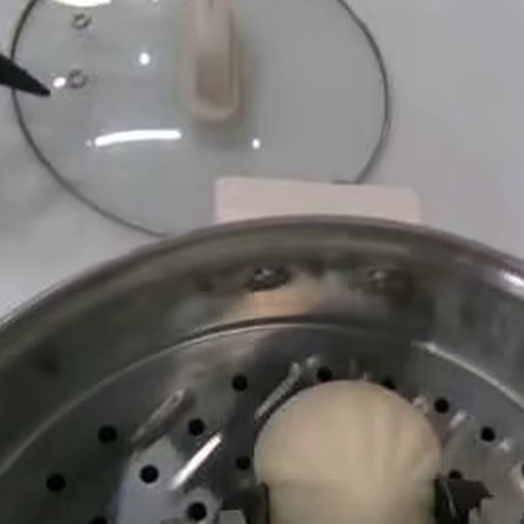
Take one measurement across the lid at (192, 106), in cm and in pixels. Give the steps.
Actual span ≈ 27.5 cm
Edges: (16, 106), (388, 106)
Apparent span = 388 - 16 = 372 px
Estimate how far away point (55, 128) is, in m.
0.454
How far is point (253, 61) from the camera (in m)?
0.496
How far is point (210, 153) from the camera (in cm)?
46.2
